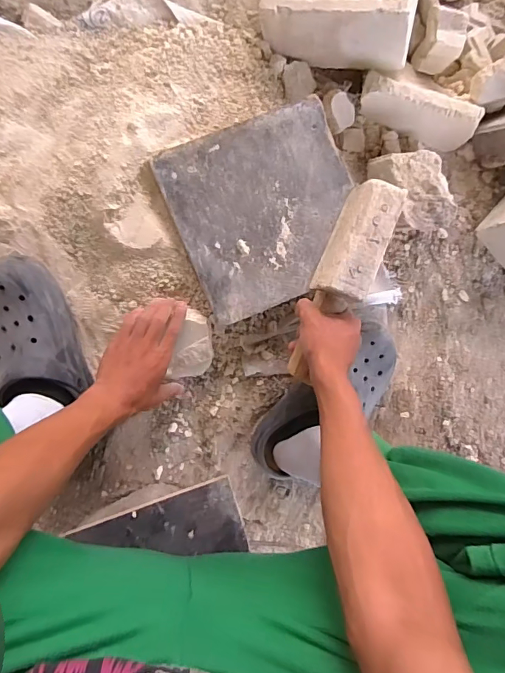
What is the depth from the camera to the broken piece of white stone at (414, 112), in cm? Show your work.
Edge pixels: (361, 92), (474, 134)
Actual size across the line of sight ≈ 17.6 cm
Size in pixels = √((474 − 361)² + (134 − 92)²) = 121 px
Focal length ≈ 450 px
Depth = focal length × actual size / size in pixels = 450 × 17.6 / 121 = 65.5 cm
